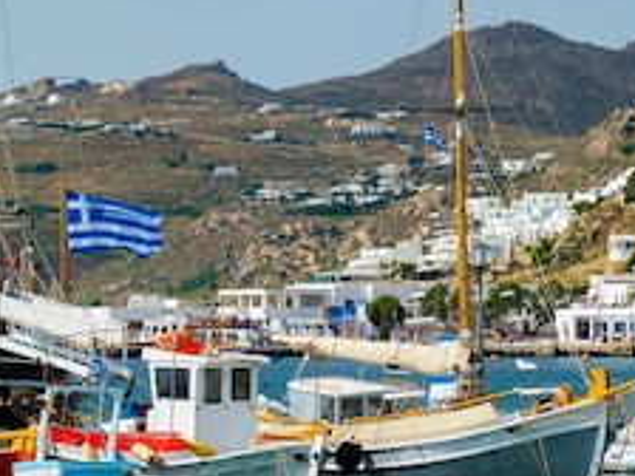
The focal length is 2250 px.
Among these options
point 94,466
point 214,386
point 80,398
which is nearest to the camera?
point 94,466

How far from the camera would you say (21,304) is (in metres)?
49.5

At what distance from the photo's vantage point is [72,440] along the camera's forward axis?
42.6 m

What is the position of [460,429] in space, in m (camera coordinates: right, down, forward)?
(2.82, 3.77, 44.50)

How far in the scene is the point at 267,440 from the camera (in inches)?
1749

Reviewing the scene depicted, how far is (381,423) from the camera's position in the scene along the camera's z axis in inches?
1801

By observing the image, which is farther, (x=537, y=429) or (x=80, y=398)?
(x=80, y=398)

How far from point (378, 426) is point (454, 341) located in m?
4.63

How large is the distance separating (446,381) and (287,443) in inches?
296

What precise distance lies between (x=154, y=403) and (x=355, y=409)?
6.25m

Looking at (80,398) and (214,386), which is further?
(80,398)

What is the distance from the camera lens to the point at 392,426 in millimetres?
45492

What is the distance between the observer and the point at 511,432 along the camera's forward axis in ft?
144

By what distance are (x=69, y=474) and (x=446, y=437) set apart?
1852 centimetres

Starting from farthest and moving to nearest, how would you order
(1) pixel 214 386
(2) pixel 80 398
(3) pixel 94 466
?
(2) pixel 80 398 > (1) pixel 214 386 > (3) pixel 94 466

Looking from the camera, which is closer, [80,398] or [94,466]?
[94,466]

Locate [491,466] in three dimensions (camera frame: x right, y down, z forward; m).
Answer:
(3.41, 4.47, 44.31)

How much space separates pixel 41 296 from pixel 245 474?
11802mm

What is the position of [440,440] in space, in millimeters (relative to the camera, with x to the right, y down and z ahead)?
(2421, 3986, 44398)

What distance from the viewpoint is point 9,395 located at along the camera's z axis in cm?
4972

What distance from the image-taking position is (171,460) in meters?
42.8

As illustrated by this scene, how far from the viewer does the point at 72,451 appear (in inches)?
1594

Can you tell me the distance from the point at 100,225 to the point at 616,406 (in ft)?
46.3
